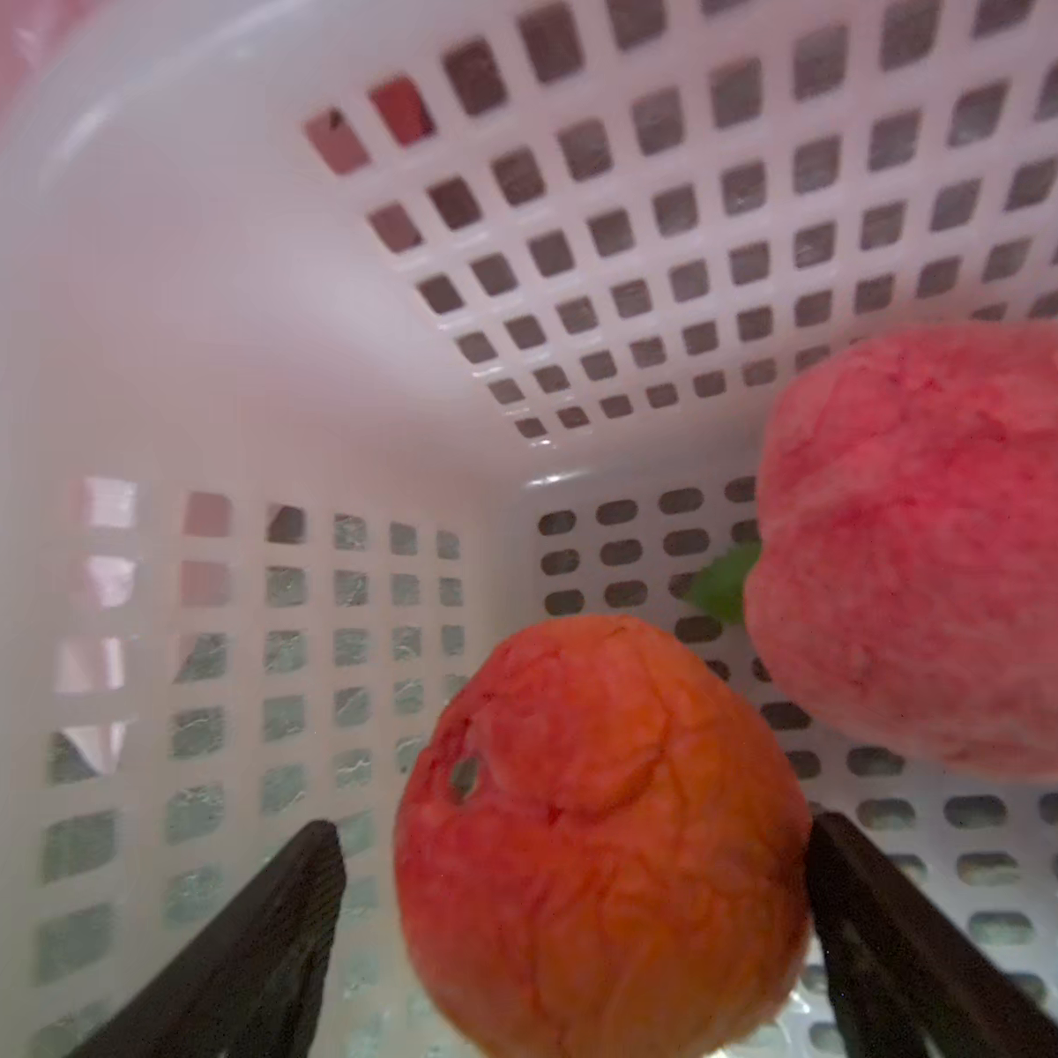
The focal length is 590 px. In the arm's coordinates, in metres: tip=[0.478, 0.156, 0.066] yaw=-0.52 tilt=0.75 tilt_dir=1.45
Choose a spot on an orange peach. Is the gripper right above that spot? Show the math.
Orange peach: pixel (599, 835)
Spot straight below the gripper: (569, 857)
Gap right in the image ≈ 0.009 m
Gap up in the image ≈ 0.007 m
Image right, in the arm's axes = (cos(yaw), sin(yaw)) = (cos(-0.52), sin(-0.52)) = (0.868, -0.497)
Image up, in the arm's axes = (-sin(yaw), cos(yaw)) = (0.497, 0.868)
Move = gap right × image right + gap up × image up = 0.009 × (0.868, -0.497) + 0.007 × (0.497, 0.868) = (0.011, 0.002) m
Goal = tip + move = (0.478, 0.156) + (0.011, 0.002) = (0.489, 0.158) m
Length of the move = √(0.011² + 0.002²) = 0.011 m
Lined up (within 0.02 m)? 0.011 < 0.02, so yes
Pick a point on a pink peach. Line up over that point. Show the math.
Pink peach: pixel (992, 548)
Spot straight below the gripper: (569, 857)
Gap right in the image ≈ 0.058 m
Gap up in the image ≈ 0.041 m
Image right, in the arm's axes = (cos(yaw), sin(yaw)) = (cos(-0.52), sin(-0.52)) = (0.868, -0.497)
Image up, in the arm's axes = (-sin(yaw), cos(yaw)) = (0.497, 0.868)
Move = gap right × image right + gap up × image up = 0.058 × (0.868, -0.497) + 0.041 × (0.497, 0.868) = (0.071, 0.007) m
Goal = tip + move = (0.478, 0.156) + (0.071, 0.007) = (0.549, 0.163) m
Length of the move = √(0.071² + 0.007²) = 0.071 m
Lined up already (within 0.02 m)? 0.071 ≥ 0.02, so no
